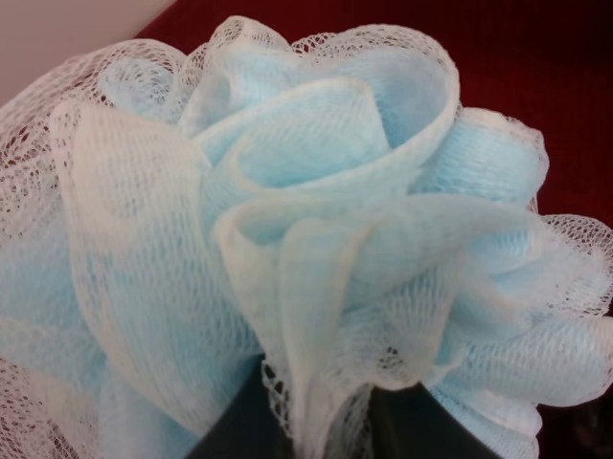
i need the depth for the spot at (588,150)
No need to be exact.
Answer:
25 cm
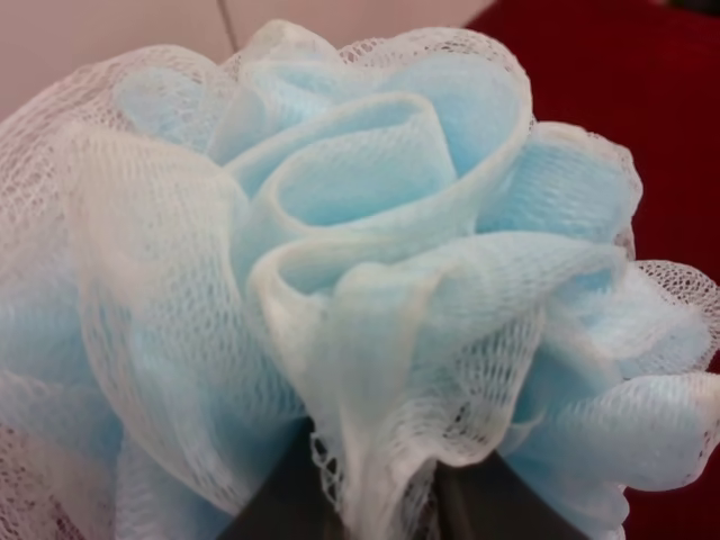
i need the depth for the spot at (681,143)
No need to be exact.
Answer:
59 cm
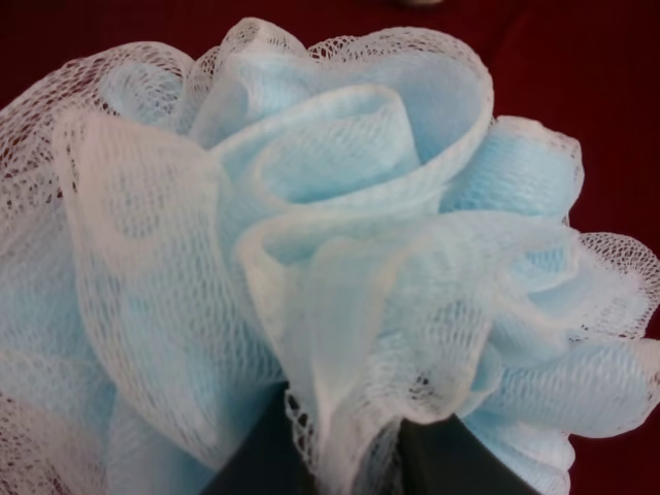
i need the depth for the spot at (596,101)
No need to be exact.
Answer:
35 cm
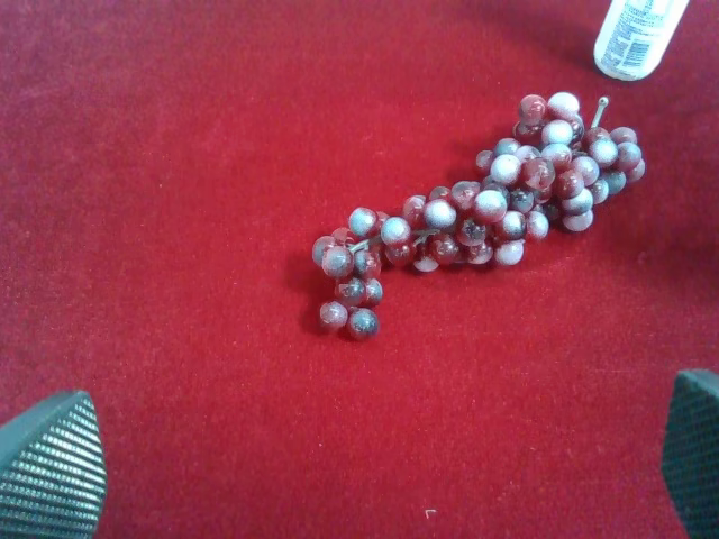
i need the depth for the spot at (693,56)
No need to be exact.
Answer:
56 cm
